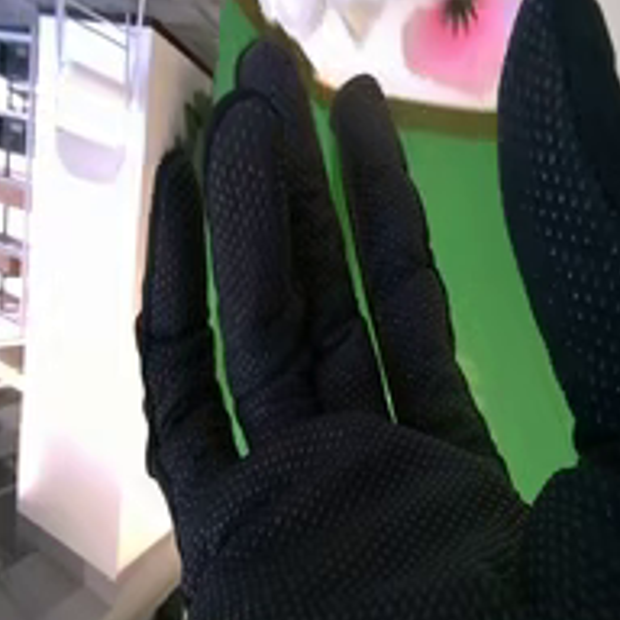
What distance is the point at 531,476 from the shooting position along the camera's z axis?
643 mm

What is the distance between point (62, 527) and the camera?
3.314 m

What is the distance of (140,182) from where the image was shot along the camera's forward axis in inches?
119.21

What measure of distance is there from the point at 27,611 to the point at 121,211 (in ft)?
6.552

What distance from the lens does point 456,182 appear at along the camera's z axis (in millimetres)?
692

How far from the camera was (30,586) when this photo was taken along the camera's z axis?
10.592 ft

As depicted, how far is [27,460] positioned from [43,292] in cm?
89.9

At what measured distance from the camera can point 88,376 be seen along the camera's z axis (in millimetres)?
3196

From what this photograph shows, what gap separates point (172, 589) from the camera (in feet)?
12.386

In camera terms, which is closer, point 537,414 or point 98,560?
point 537,414

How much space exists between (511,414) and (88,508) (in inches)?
140.10

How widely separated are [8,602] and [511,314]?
401.9 cm

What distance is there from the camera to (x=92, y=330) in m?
3.176

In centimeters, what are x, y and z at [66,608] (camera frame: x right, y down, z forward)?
(-204.3, 141.2, 311.6)

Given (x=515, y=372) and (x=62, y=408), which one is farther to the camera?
(x=62, y=408)

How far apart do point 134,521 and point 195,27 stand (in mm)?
2447

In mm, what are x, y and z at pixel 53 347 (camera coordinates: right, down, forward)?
(-2263, 185, 3298)

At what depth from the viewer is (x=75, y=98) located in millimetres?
2664

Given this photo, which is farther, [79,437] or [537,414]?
[79,437]

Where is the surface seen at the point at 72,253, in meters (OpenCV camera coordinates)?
(-2.037, -0.273, 3.210)

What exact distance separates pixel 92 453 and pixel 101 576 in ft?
1.987
